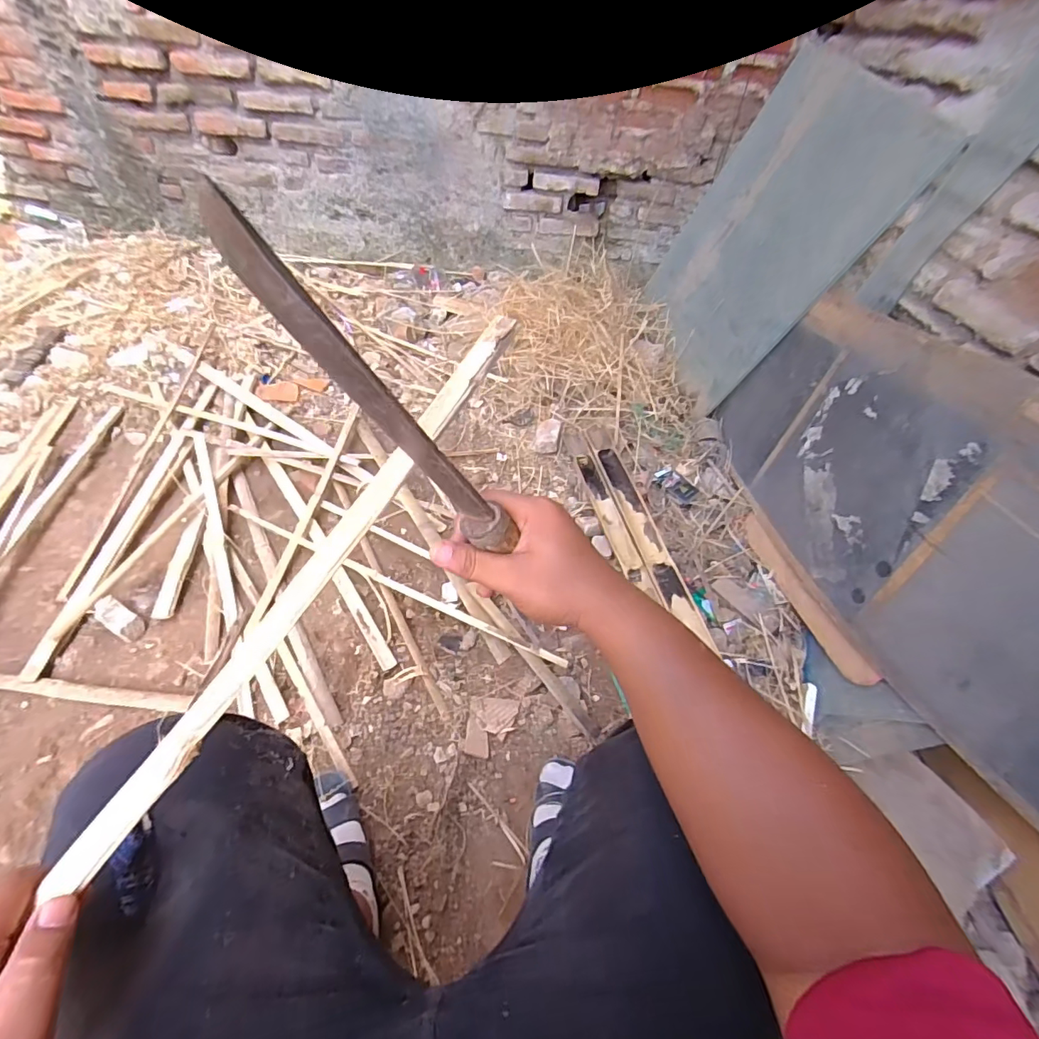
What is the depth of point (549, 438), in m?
1.258
